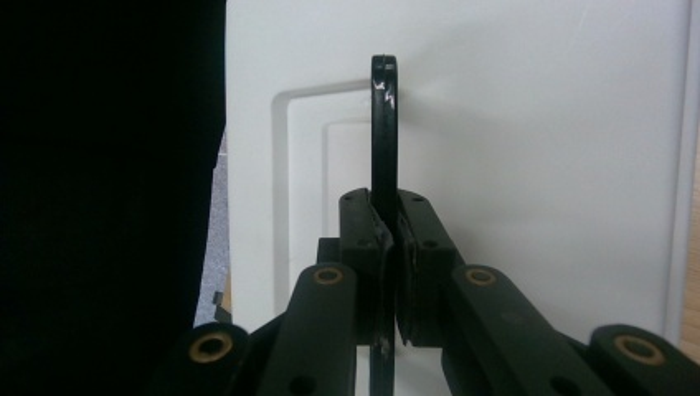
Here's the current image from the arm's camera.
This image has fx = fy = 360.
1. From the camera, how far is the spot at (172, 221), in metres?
Depth: 1.168 m.
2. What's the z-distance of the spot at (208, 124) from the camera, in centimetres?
It's roughly 118.6 cm from the lens.
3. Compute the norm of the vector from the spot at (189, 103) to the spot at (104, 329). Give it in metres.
Around 0.707 m, point to point.
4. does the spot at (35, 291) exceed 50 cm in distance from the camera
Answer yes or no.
yes
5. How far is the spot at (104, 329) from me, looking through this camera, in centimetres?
That's 102.0 cm.
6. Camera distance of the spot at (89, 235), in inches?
Close to 38.5 in.
